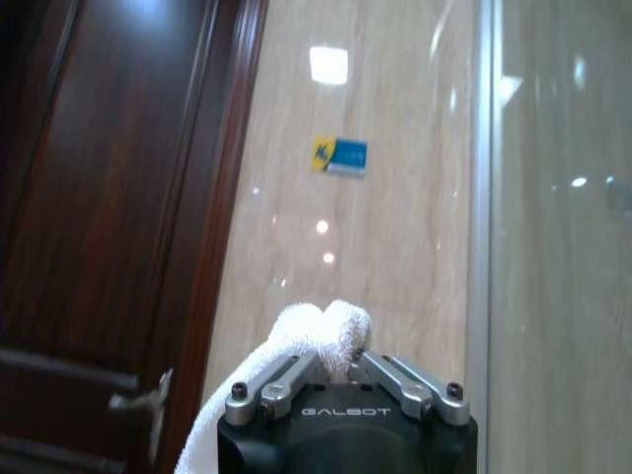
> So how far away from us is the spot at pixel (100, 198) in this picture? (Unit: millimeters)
Depth: 868 millimeters.
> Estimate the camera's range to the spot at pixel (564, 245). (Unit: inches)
I'd estimate 26.5 inches.
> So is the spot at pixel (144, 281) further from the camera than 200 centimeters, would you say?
No.
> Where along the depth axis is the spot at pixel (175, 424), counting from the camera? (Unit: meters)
Roughly 0.632 meters.
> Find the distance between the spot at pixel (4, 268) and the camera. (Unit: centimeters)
That's 85.3 centimeters.
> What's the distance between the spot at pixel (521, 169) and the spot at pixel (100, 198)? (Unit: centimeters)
approx 105.3 centimeters
